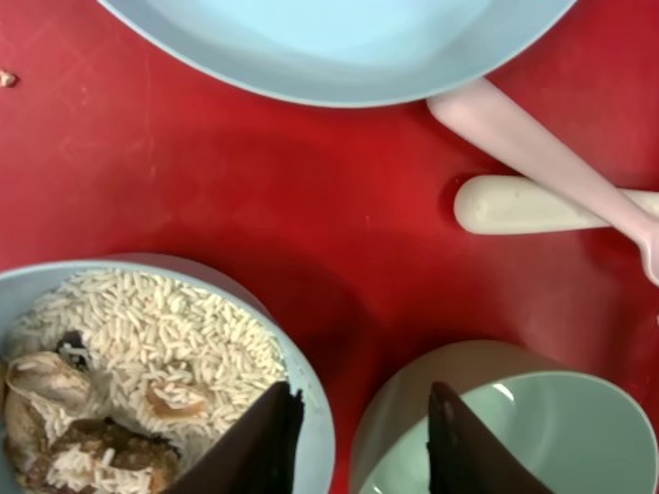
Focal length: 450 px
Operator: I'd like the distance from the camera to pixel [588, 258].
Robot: Approx. 178 mm.
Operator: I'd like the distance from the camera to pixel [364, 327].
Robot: Approx. 172 mm.
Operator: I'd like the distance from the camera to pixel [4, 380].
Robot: Approx. 144 mm.
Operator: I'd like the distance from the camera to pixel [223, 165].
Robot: Approx. 150 mm.
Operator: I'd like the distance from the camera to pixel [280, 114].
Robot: Approx. 148 mm.
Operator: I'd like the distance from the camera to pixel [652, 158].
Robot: Approx. 170 mm.
